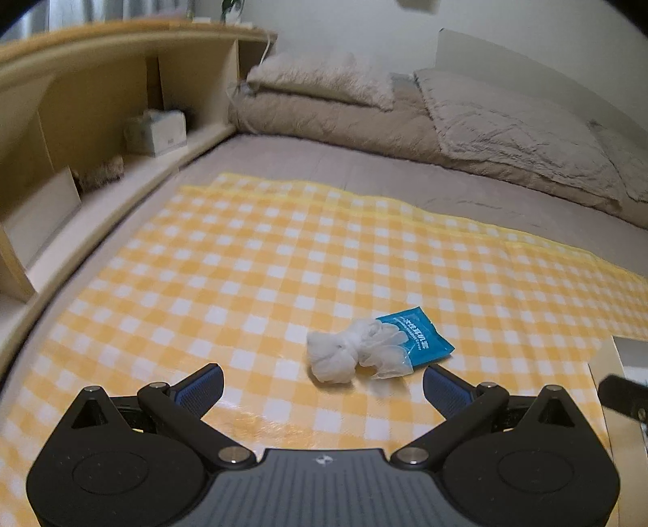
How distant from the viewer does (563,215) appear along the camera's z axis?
546mm

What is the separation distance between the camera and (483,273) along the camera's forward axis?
1.197 ft

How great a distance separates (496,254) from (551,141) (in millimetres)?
592

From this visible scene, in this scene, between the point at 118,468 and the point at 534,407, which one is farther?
the point at 534,407

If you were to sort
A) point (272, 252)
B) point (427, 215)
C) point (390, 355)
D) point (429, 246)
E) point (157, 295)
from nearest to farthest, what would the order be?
1. point (390, 355)
2. point (157, 295)
3. point (272, 252)
4. point (429, 246)
5. point (427, 215)

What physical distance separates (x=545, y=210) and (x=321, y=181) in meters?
0.525

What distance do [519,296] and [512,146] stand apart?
20.67 inches

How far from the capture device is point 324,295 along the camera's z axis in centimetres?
31.0

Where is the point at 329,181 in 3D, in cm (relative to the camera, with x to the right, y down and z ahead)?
(1.2, -20.1, 50.7)

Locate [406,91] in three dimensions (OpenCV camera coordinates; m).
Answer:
(0.238, -0.586, 0.694)

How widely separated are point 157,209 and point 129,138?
0.346 m

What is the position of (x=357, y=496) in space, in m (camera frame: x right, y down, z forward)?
(0.006, 0.039, 0.049)

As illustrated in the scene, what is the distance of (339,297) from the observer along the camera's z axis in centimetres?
31.1

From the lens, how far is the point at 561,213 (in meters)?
0.549

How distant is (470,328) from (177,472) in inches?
12.33

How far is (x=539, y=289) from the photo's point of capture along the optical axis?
1.143 ft

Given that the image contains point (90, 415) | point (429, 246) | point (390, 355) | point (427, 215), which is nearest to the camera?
point (90, 415)

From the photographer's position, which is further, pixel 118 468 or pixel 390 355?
pixel 390 355

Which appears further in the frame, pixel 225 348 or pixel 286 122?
pixel 286 122

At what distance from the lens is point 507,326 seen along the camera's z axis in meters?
0.303

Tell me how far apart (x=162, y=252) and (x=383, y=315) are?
26.7cm

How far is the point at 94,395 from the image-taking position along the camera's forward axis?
0.241 feet

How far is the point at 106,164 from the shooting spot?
404 mm
